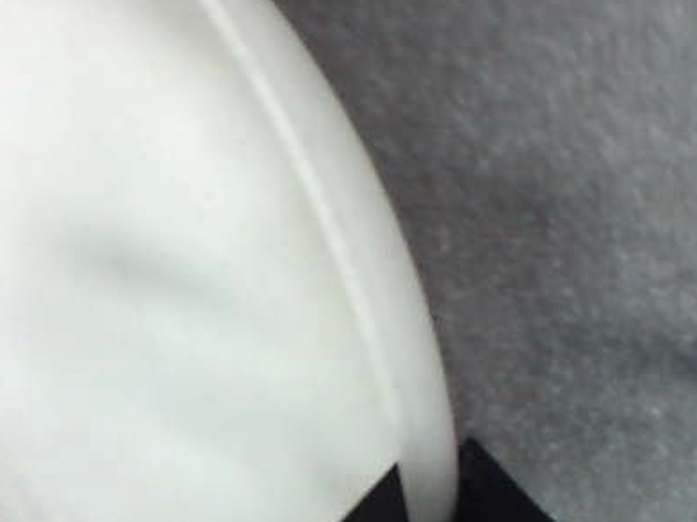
Roughly how far is the spot at pixel (x=656, y=375) from the spot at pixel (x=553, y=109) in the actual scene?
Answer:
5.1 cm.
Report the depth value at the spot at pixel (x=396, y=330).
Answer:
9.8 cm.
what depth is the spot at pixel (x=505, y=236) at
Answer:
14.9 cm.
Say the depth of the spot at pixel (x=553, y=109).
Answer:
14.0 cm.
From this vantage point, how far off is the spot at pixel (x=644, y=403)?
Answer:
14.1 cm.
Work out how far the spot at pixel (x=644, y=403) is from the spot at pixel (x=505, y=236).
Answer:
4.0 cm.
